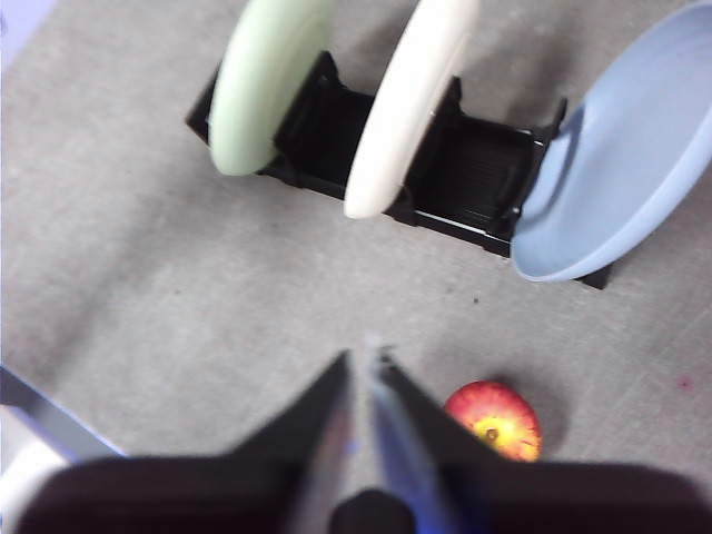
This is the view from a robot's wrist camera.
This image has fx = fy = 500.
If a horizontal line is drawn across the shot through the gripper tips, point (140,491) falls below it.
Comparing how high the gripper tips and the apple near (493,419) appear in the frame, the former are higher.
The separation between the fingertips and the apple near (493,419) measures 23 cm.
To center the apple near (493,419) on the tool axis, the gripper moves 8 cm right and 14 cm down.
